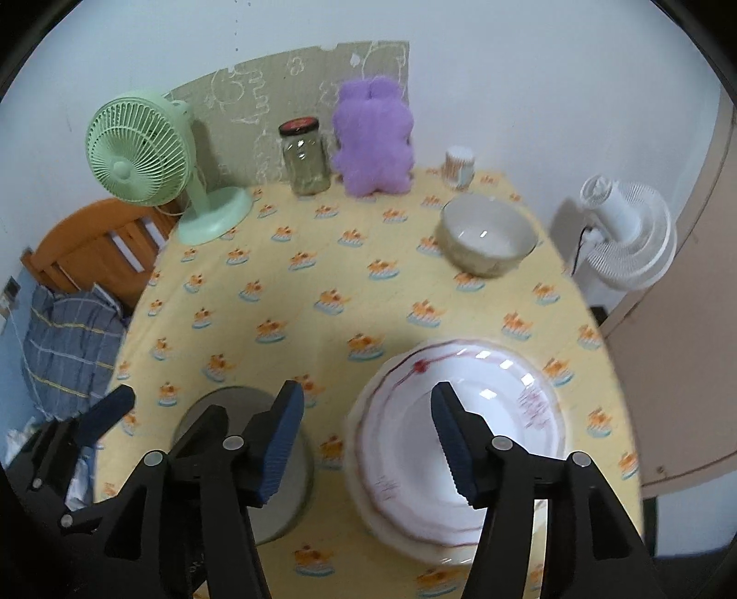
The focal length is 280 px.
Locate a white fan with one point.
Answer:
(621, 231)

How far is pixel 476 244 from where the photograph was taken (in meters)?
0.38

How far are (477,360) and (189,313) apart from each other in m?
0.39

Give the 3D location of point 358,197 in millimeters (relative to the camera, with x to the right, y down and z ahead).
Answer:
(-14, -212, 483)

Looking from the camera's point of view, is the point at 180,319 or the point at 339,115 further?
the point at 339,115

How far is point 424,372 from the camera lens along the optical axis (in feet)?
0.81

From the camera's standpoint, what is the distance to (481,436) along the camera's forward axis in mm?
78

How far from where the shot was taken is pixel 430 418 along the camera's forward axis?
0.790 feet

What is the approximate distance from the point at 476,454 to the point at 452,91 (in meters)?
0.59

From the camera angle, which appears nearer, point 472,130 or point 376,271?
point 376,271

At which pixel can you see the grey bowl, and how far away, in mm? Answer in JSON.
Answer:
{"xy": [297, 484], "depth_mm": 159}

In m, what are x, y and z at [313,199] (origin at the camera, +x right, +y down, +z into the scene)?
(-0.097, -0.214, 0.489)

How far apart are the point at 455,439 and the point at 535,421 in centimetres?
19.0

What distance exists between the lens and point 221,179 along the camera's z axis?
53.2cm

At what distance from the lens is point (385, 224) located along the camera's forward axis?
1.425 ft

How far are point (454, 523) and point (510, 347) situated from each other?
207 millimetres

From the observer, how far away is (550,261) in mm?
377

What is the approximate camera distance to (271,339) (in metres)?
0.33
